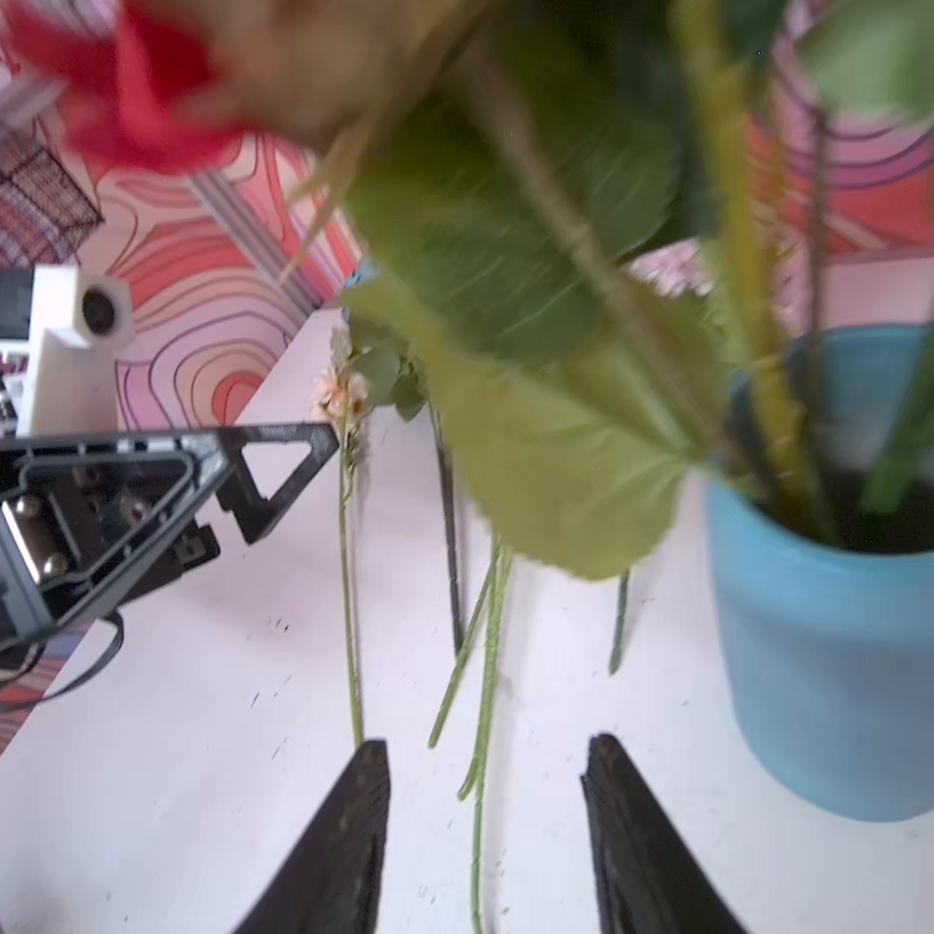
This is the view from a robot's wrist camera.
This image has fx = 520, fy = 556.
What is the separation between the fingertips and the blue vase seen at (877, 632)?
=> 4.0 in
